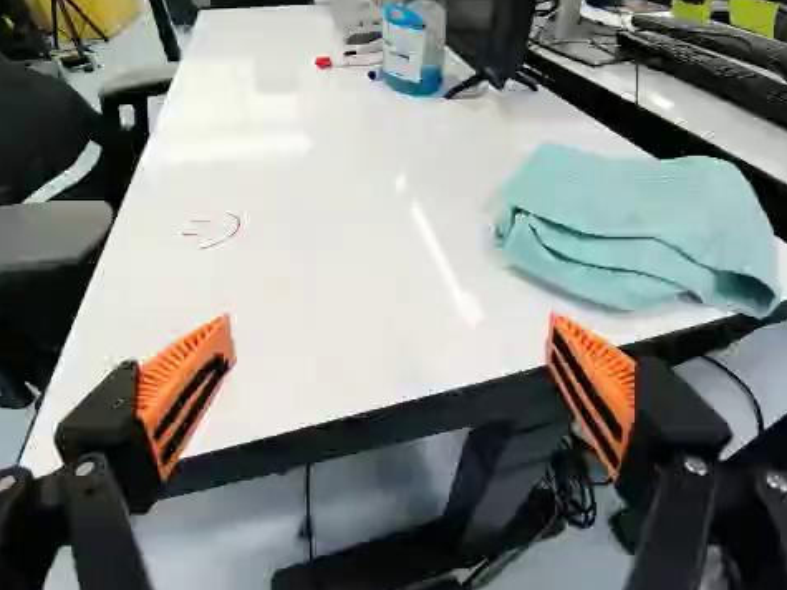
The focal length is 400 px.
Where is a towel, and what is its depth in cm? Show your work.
Pixel: (637, 232)
Edges: (496, 220), (775, 242)
Size in the image = sqrt((775 - 496)^2 + (242 - 220)^2) = 280 px
Physical size ≈ 22.5 cm
Depth = focal length * physical size / size in the image = 400 * 22.5 / 280 = 32.1 cm
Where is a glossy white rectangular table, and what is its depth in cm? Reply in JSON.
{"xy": [320, 174], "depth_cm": 44.1}
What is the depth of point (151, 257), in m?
0.332
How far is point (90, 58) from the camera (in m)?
3.182
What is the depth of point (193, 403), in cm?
14.7
